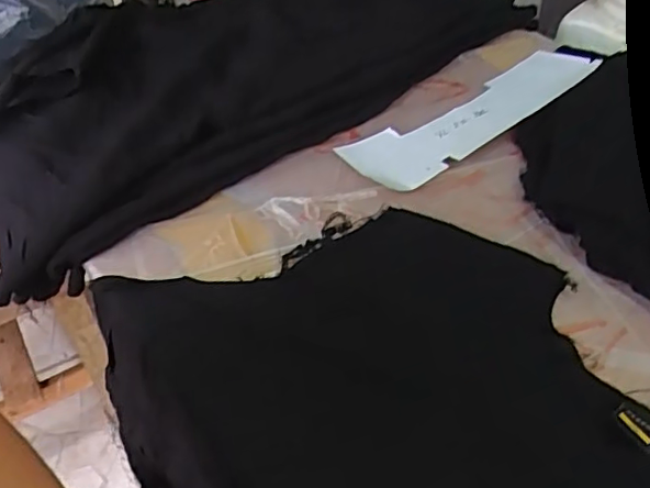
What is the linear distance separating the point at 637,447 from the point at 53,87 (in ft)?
1.70

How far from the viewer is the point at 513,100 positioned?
21.44 inches

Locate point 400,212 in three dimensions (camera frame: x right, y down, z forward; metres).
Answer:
(0.056, -0.023, 0.471)

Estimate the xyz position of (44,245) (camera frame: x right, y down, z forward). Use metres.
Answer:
(-0.197, 0.001, 0.448)

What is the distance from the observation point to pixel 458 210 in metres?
0.48

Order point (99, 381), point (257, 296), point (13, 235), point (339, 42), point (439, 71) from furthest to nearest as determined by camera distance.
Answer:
point (99, 381) → point (339, 42) → point (439, 71) → point (13, 235) → point (257, 296)

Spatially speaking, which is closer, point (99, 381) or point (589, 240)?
point (589, 240)

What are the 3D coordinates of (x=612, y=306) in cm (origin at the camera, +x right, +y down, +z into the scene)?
(18.5, 4.0, 41.1)

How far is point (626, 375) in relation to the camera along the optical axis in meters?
0.37

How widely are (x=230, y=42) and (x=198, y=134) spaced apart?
0.16 m

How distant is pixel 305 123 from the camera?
1.763ft

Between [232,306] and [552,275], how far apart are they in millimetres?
213

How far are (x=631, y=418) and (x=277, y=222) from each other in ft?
0.84

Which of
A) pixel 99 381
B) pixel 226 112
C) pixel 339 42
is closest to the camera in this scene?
pixel 226 112

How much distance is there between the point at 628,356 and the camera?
0.38m

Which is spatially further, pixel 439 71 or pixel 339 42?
pixel 339 42

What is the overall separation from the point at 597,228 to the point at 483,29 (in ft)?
0.88

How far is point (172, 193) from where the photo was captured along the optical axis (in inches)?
18.78

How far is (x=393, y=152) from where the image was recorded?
518mm

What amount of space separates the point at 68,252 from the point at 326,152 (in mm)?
218

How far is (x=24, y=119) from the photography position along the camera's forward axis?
21.50 inches

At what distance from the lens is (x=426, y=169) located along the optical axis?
50.1 centimetres

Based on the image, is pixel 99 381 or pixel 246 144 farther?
pixel 99 381
